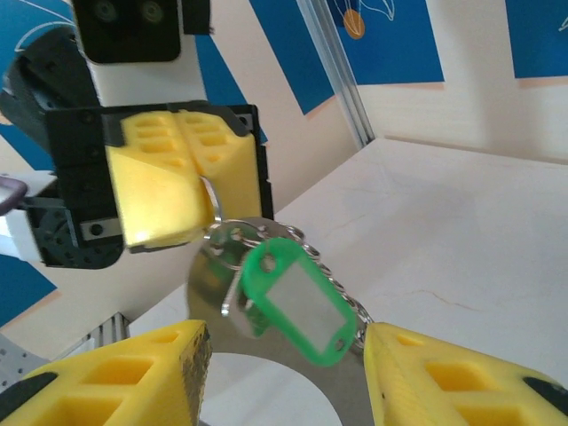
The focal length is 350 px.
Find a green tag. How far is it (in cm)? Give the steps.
Position in the image: (285, 283)
Opposite edges: (255, 248), (343, 354)
Apparent span = √((343 − 255)² + (354 − 248)²) = 138 px
True span ≈ 4.0 cm
Distance = focal length × true span / apparent span = 350 × 4.0 / 138 = 10.1 cm
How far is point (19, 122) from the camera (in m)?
0.22
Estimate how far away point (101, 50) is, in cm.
14.5
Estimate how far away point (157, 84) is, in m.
0.16
